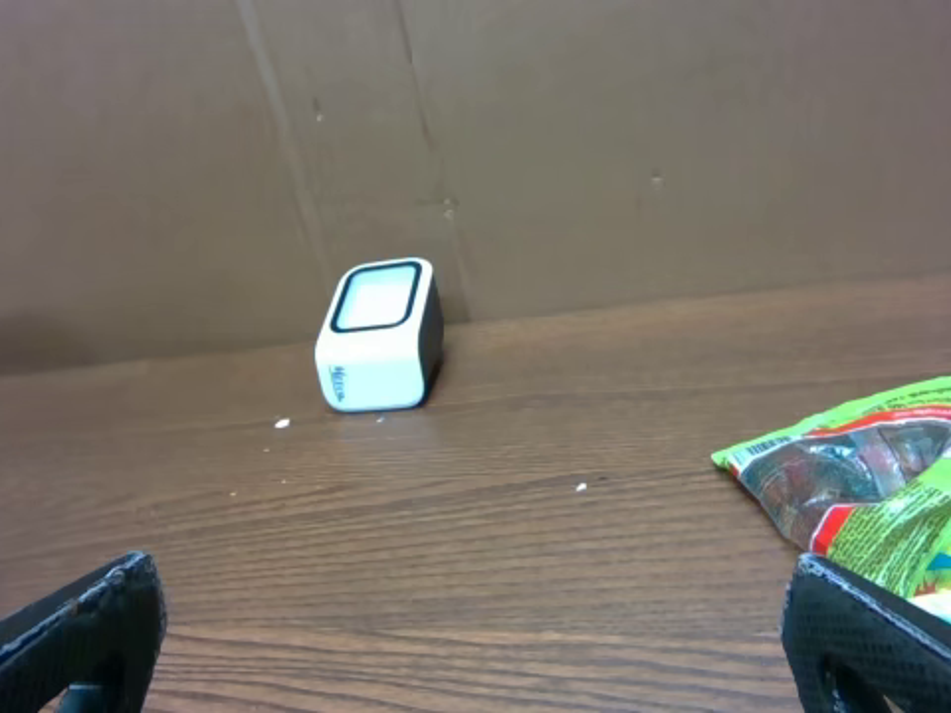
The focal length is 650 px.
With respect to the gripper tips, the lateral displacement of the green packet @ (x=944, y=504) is 19.6 centimeters to the right.
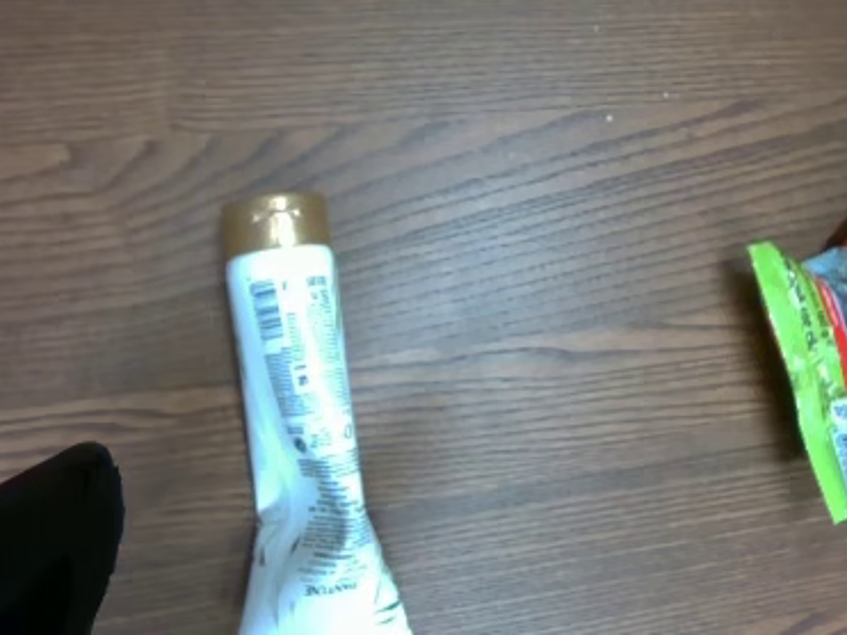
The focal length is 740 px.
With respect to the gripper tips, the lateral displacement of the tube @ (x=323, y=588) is 7.3 centimeters to the left.
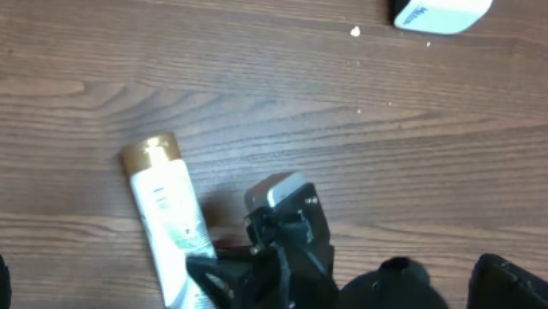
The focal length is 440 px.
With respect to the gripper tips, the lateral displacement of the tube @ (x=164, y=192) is 5.6 centimeters to the left.
